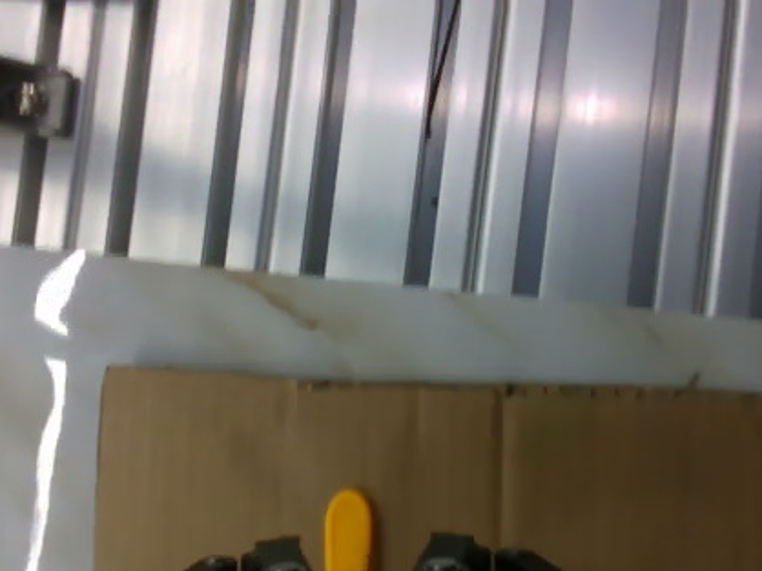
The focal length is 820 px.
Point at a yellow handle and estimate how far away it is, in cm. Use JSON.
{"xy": [349, 511], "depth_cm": 29.1}
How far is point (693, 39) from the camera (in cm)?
29.2
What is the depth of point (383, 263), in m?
0.31
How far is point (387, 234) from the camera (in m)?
0.31
